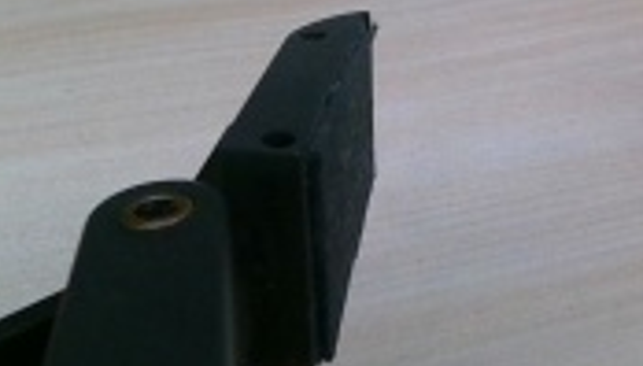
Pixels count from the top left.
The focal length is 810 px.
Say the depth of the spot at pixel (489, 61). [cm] 21.1
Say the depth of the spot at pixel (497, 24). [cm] 21.7
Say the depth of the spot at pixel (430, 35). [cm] 21.3
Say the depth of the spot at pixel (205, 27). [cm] 20.7
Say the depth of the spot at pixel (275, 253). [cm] 8.5
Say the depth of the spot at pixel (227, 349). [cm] 6.3
